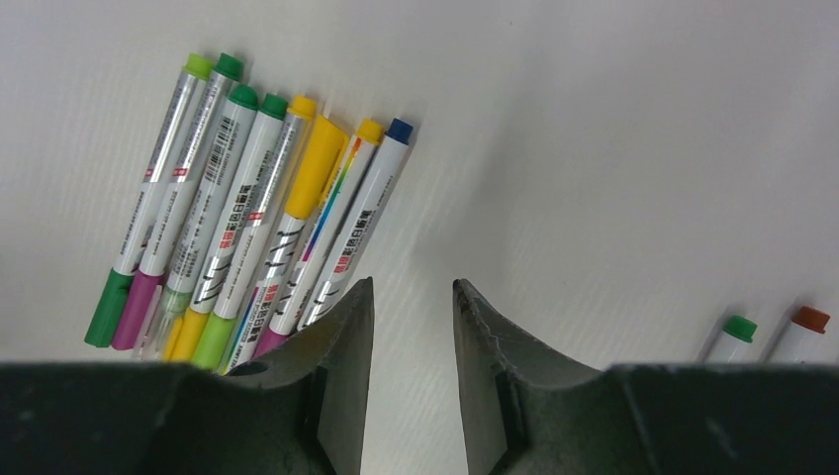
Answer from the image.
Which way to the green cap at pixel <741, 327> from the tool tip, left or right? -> Right for the green cap at pixel <741, 327>.
